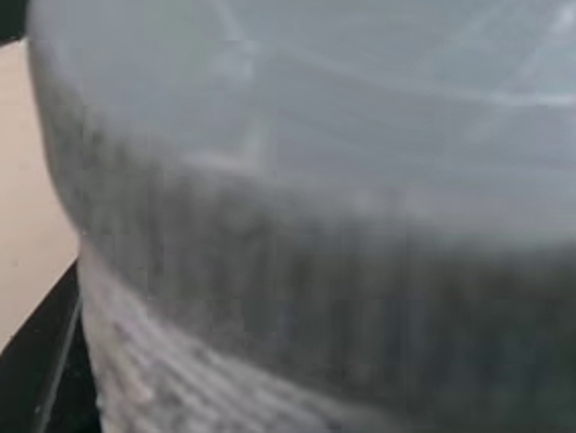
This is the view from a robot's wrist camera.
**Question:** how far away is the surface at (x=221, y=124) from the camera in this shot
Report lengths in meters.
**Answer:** 0.049 m

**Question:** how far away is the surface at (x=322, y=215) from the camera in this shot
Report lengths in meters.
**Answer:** 0.046 m

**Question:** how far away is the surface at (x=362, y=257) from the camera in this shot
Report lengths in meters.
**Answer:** 0.047 m

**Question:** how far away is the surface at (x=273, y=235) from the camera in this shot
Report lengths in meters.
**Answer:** 0.047 m

